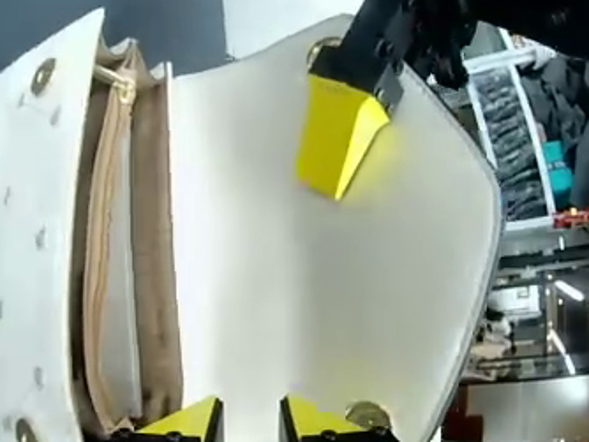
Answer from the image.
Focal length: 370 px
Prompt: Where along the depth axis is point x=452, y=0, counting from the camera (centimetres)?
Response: 12 cm

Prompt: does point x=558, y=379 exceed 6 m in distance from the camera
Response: no

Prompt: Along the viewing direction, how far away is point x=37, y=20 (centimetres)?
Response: 22 cm

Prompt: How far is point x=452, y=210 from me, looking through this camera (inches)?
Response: 5 in

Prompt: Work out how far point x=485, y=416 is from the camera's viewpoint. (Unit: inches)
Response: 131 in

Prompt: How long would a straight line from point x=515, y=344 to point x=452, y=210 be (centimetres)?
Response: 421 cm

